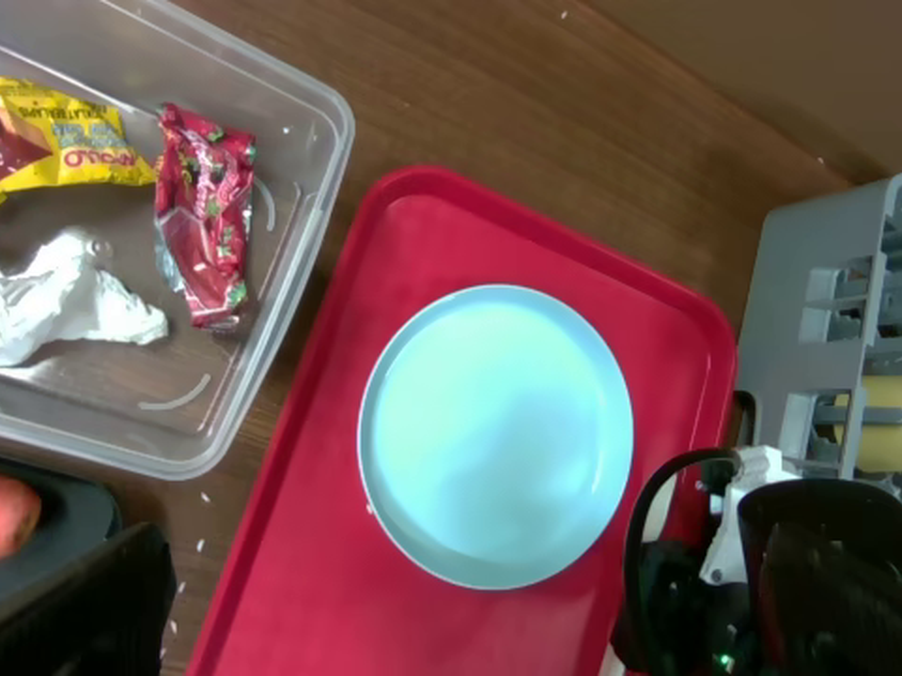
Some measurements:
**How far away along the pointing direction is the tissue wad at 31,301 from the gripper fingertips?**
20.2 cm

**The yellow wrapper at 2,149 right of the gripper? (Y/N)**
N

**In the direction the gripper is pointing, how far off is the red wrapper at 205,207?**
25.4 cm

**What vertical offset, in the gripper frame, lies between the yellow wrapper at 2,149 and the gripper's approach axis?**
up 3.0 cm

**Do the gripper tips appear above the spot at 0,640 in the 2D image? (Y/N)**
Y

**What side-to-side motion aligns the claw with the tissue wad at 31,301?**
left 21.5 cm

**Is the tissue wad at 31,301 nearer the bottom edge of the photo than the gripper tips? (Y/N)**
N

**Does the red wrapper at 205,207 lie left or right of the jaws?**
left

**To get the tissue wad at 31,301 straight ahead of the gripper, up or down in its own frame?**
down

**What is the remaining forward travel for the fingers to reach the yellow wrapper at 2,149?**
20.8 cm

